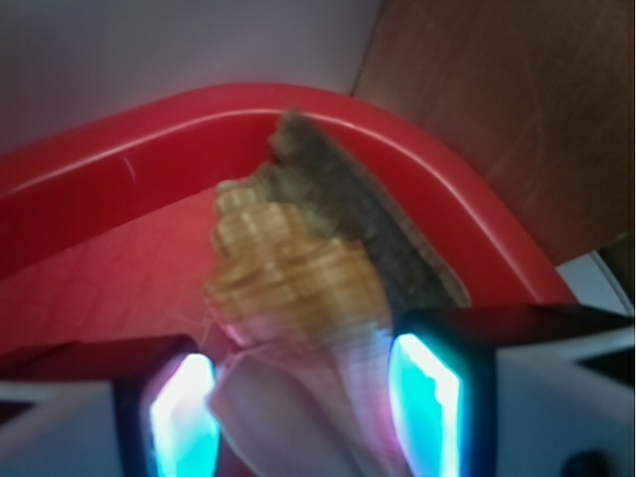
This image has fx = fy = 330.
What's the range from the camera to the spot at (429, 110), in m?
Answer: 0.081 m.
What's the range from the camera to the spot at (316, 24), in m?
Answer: 0.078 m.
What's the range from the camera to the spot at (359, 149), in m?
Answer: 0.081 m.
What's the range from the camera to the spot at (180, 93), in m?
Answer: 0.076 m.
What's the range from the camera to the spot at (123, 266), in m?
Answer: 0.077 m.
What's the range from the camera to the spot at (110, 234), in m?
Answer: 0.079 m.
